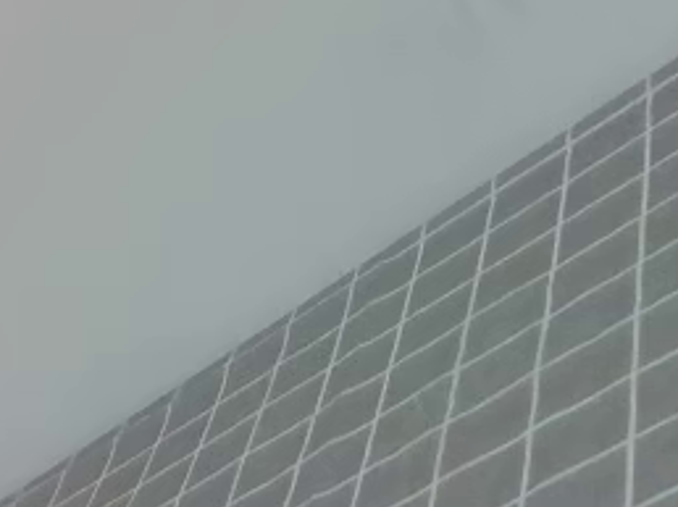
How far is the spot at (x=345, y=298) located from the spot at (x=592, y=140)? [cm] 16.0 centimeters
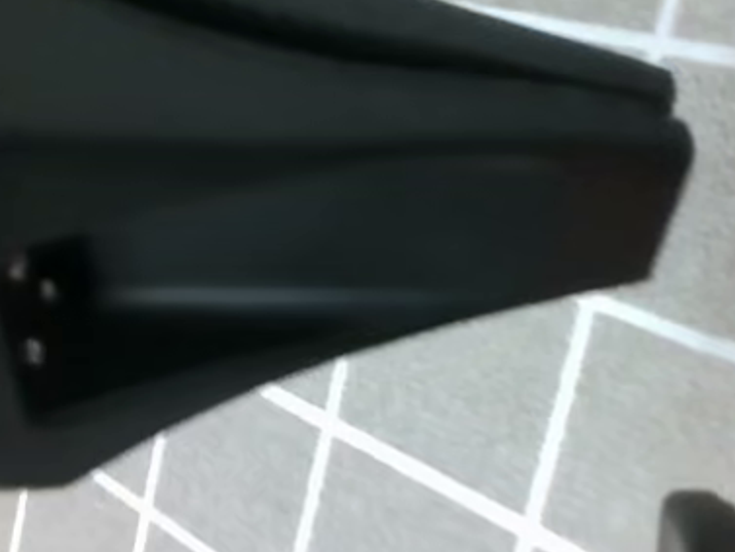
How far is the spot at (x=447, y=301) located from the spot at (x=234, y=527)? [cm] 13.6 centimeters
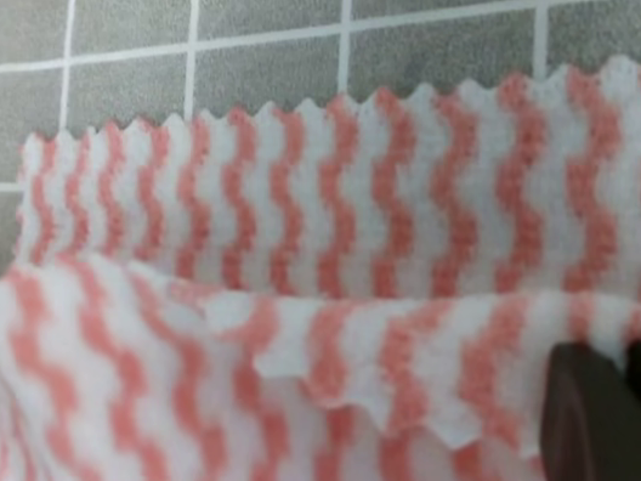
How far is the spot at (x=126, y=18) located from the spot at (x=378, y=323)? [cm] 13.2 centimeters
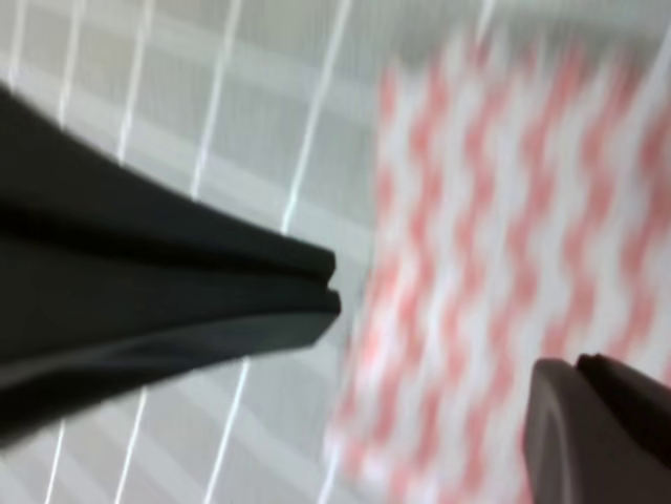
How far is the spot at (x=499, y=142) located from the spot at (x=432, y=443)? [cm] 9.0 centimeters
